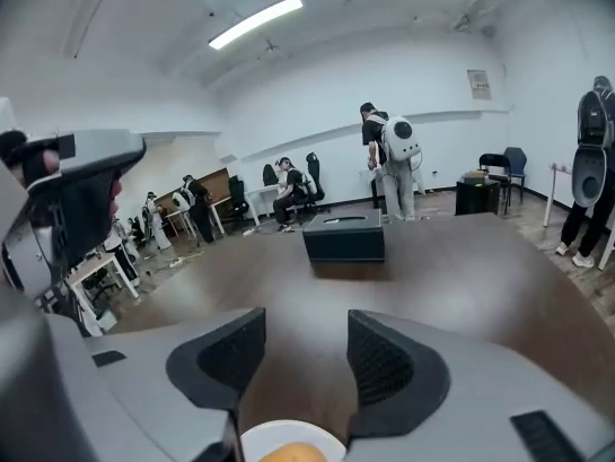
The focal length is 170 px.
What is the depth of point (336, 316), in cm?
30.2
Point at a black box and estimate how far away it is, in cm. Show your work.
Pixel: (344, 243)
Endpoints: (304, 240), (384, 236)
Size in pixels = √((384 − 304)² + (240 − 236)²) = 80 px
Physical size ≈ 20.4 cm
Depth = focal length × physical size / size in pixels = 170 × 20.4 / 80 = 43.3 cm
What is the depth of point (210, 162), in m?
4.07
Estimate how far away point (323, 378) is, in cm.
20.1
